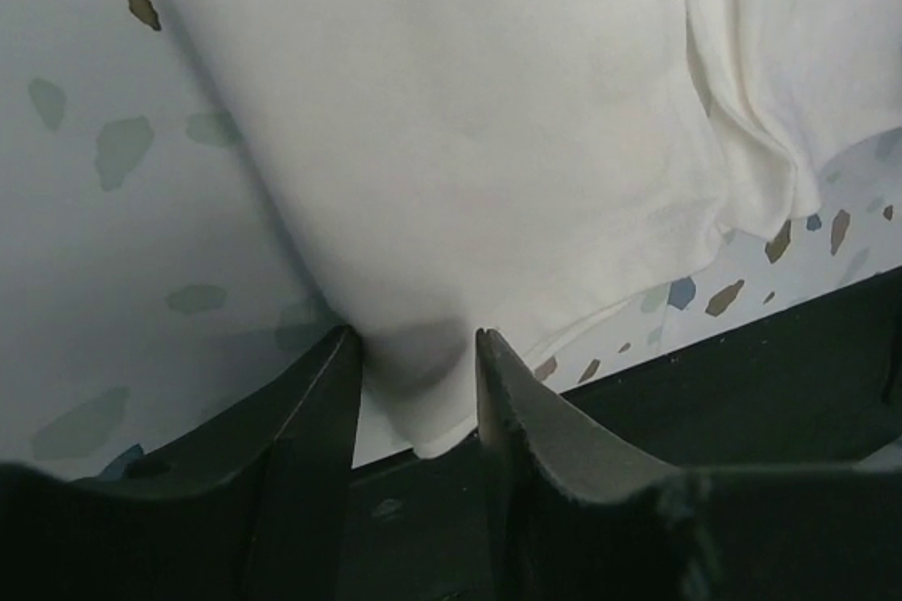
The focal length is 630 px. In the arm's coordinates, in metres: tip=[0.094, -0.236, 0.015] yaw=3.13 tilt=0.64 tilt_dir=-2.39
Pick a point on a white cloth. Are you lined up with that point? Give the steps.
White cloth: at (437, 33)
Going straight down, the gripper lands at: (411, 337)
Offset right in the image ≈ 0.008 m
Offset up in the image ≈ 0.069 m
Image right, in the arm's axes = (cos(yaw), sin(yaw)) = (cos(3.13), sin(3.13)) = (-1.000, 0.012)
Image up, in the arm's axes = (-sin(yaw), cos(yaw)) = (-0.012, -1.000)
Move = offset right × image right + offset up × image up = 0.008 × (-1.000, 0.012) + 0.069 × (-0.012, -1.000) = (-0.009, -0.069) m
Goal = tip + move = (0.094, -0.236) + (-0.009, -0.069) = (0.085, -0.305) m
Length of the move = √((-0.009)² + (-0.069)²) = 0.070 m
Lined up (within 0.02 m)? 0.070 ≥ 0.02, so no
